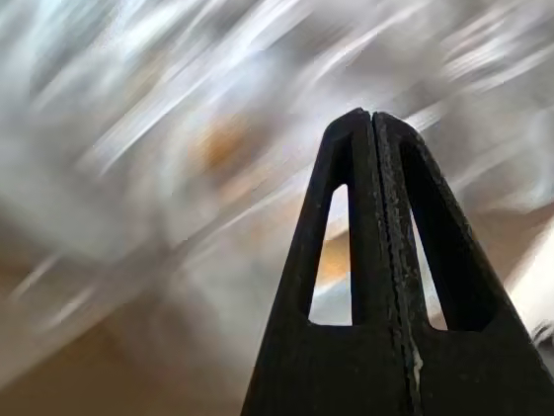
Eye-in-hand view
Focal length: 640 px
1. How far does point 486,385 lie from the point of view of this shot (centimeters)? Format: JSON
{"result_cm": 7.3}
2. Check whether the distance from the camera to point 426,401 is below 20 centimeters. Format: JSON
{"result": true}
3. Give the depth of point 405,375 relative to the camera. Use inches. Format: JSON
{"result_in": 2.9}
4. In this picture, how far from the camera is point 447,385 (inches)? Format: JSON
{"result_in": 2.9}
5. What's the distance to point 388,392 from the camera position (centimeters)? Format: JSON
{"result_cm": 7.2}
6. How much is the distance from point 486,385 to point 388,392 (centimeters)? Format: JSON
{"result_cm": 1.1}
